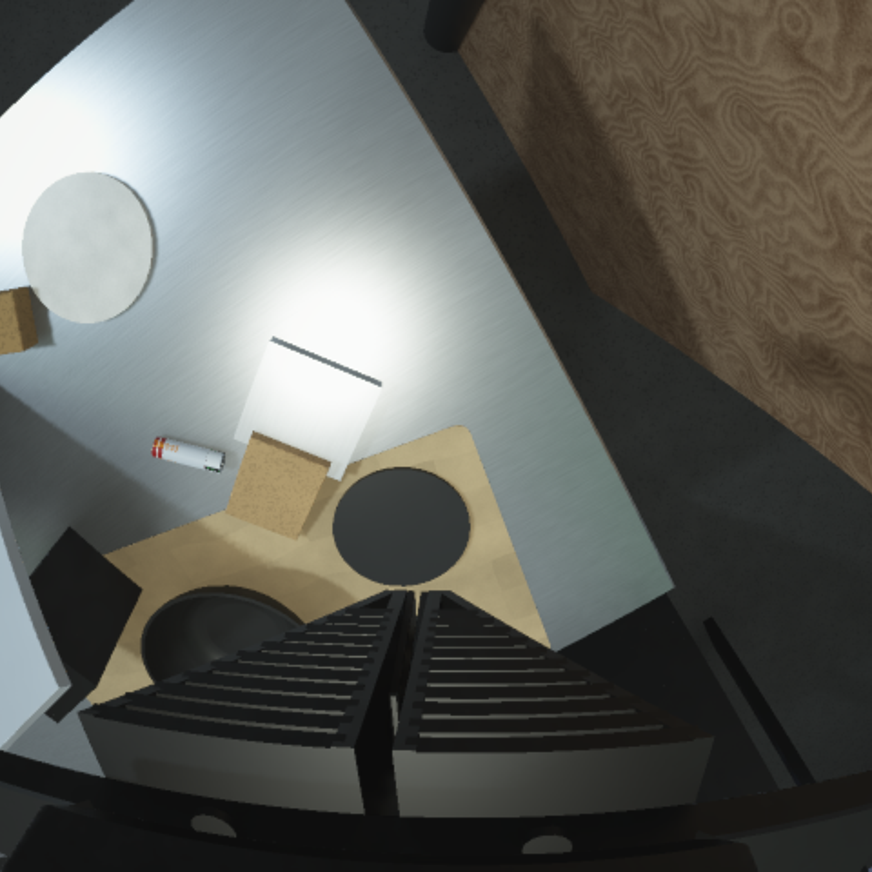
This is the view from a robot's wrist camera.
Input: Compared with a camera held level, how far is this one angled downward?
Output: about 66°
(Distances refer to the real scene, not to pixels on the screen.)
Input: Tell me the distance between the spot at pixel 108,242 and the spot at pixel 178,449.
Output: about 15 cm
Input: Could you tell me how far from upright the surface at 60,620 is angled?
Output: about 0°
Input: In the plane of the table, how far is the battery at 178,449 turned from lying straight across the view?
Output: about 16°
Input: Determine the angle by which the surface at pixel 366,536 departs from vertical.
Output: about 90°
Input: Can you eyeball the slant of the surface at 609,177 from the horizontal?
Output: about 90°
